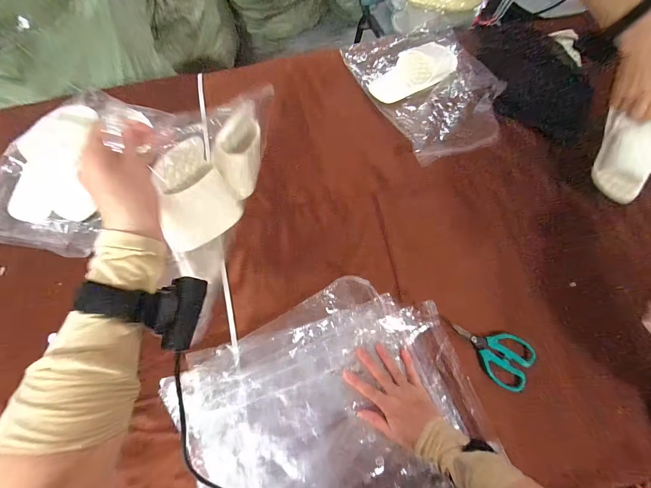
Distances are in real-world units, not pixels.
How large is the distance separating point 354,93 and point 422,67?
7.19 inches

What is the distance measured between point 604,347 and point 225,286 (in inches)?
29.30

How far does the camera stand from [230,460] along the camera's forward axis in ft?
1.468

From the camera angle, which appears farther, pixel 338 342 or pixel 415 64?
pixel 415 64

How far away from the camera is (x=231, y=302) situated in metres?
0.527

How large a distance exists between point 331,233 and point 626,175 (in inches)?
22.91

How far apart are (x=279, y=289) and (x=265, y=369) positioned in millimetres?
139

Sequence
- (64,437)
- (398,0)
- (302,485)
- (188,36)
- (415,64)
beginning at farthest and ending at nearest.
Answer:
(188,36)
(398,0)
(415,64)
(302,485)
(64,437)

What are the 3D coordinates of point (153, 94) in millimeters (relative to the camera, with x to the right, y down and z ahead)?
(-451, -391, 755)

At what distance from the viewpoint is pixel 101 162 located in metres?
0.251

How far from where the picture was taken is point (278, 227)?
557 millimetres

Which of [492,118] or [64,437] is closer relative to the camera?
[64,437]

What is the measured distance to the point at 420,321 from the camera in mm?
512

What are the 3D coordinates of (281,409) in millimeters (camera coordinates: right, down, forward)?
(-73, 274, 477)

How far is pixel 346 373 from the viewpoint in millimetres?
498

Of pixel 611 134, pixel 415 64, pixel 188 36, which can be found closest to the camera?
pixel 611 134

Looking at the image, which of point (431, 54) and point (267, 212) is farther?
point (431, 54)

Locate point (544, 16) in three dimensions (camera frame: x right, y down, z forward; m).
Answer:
(0.567, -0.590, 0.746)

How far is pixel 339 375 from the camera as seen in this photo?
0.497 m

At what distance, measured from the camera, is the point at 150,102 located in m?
0.760

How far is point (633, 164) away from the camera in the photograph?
1.801ft

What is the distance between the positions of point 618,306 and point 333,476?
58.7 centimetres

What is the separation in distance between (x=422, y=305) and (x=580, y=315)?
0.379 metres
